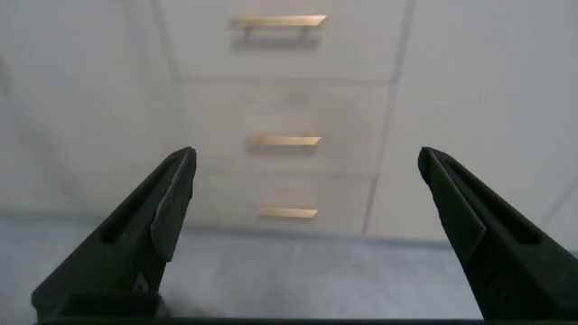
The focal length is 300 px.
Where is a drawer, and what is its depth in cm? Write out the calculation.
Location: (341, 50)
Endpoints: (169, 40), (396, 40)
Size in the image = 396 - 169 = 227 px
Physical size ≈ 38.1 cm
Distance from the camera = focal length · physical size / size in the image = 300 · 38.1 / 227 = 50.4 cm
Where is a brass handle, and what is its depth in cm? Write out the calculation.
Location: (302, 21)
Endpoints: (230, 22), (322, 21)
Size in the image = √((322 - 230)² + (22 - 21)²) = 92 px
Physical size ≈ 14.7 cm
Distance from the camera = focal length · physical size / size in the image = 300 · 14.7 / 92 = 47.9 cm
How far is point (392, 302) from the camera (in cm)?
76.5
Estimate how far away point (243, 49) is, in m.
0.508
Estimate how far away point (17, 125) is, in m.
0.704
